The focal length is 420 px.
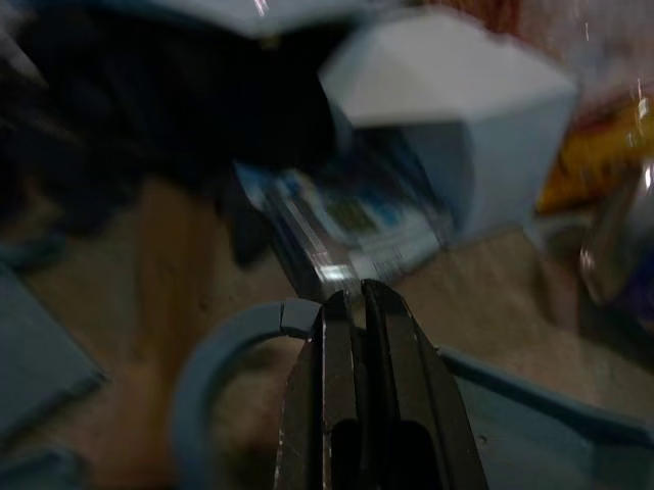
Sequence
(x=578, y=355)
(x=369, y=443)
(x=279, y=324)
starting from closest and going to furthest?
(x=369, y=443) → (x=279, y=324) → (x=578, y=355)

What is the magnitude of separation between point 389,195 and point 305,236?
46mm

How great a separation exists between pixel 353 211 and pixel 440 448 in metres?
0.14

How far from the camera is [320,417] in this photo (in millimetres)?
69

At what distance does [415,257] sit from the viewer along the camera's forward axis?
0.18 metres

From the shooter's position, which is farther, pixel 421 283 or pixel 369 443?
pixel 421 283

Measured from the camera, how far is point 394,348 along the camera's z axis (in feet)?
0.25

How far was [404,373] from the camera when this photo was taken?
0.07 m

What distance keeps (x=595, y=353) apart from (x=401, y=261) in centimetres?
8.2

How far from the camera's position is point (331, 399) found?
0.225 ft

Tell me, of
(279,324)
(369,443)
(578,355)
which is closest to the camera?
(369,443)

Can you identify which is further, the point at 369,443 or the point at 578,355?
the point at 578,355

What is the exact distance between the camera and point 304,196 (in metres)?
0.20

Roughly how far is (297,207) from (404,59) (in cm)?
7.7

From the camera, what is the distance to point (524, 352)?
0.17 meters

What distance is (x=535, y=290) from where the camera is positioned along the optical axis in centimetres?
18.7

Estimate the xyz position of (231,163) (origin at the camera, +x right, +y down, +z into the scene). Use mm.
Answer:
(-47, -37, 204)

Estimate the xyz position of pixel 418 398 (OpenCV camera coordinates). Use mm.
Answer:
(15, 26, 69)

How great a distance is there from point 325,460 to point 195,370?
0.136 feet

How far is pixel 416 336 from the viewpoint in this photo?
0.08m

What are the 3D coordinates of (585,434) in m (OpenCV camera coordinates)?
(0.068, 0.052, 0.111)

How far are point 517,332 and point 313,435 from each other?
0.13 metres
